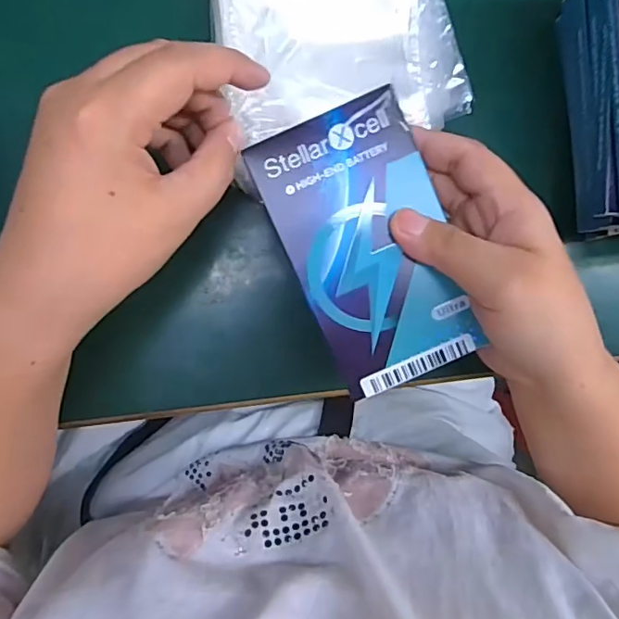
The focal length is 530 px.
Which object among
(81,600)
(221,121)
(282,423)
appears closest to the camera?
(81,600)

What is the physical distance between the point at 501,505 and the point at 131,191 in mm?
217

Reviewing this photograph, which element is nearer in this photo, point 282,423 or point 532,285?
point 532,285

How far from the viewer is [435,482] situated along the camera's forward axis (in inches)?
10.46

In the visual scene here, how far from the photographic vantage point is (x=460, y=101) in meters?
0.309

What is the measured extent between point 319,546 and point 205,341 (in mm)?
139

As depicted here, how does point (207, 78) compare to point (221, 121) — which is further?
point (221, 121)

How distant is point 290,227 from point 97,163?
0.090 meters

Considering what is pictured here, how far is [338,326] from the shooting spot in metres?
0.259

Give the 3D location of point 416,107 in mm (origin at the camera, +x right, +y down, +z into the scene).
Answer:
(61, -115, 302)

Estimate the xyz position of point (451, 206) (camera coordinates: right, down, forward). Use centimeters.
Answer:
(7.2, -5.2, 26.4)

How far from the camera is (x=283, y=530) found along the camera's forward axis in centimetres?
24.7

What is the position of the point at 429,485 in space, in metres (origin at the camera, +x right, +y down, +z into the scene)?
(0.061, 0.090, 0.264)

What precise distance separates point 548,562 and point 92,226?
0.224 meters

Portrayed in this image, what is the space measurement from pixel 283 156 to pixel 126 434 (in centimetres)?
28.3

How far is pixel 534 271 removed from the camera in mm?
219

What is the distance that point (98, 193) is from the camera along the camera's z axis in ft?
0.648

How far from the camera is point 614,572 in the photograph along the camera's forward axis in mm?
212

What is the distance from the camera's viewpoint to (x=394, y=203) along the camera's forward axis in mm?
250

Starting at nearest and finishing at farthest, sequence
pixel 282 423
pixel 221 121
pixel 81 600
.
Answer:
pixel 81 600
pixel 221 121
pixel 282 423

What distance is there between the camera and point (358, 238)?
0.253 meters

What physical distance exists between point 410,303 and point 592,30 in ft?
0.579
